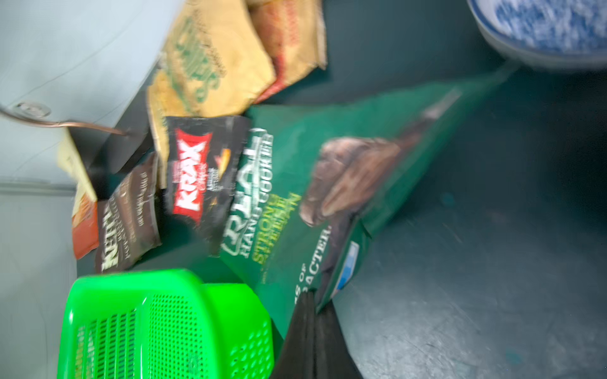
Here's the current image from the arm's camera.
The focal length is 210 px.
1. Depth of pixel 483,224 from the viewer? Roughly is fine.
0.16 meters
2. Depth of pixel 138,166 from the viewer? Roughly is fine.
0.39 meters
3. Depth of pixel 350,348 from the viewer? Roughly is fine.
0.19 meters
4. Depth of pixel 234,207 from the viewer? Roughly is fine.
0.26 meters
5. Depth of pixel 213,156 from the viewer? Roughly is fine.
0.29 meters
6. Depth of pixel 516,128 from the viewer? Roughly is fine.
0.15 meters
